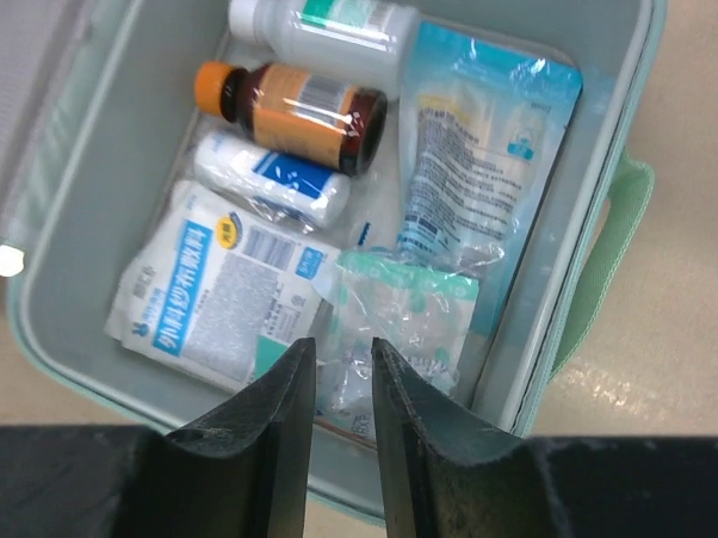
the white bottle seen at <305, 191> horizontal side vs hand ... Left.
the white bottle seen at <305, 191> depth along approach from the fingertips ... 11.1 cm.
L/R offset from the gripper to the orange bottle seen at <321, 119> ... 1.1 cm to the left.
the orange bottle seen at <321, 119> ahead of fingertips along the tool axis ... 12.9 cm.
